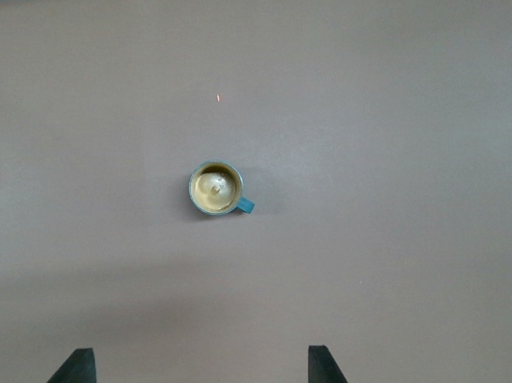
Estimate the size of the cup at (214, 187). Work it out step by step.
Actual size ~ 9.3 cm
Edges: (189, 190), (243, 185)
Apparent size = sqrt((243 - 189)**2 + (190 - 185)**2) = 54 px
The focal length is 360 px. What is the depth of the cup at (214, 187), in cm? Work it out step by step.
Depth = focal length * actual size / apparent size = 360 * 9.3 / 54 = 62.0 cm
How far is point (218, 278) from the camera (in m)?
0.64
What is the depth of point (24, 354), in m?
0.64
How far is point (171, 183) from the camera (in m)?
0.63
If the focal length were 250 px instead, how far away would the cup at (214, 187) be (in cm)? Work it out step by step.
Depth = focal length * actual size / apparent size = 250 * 9.3 / 54 = 43.1 cm
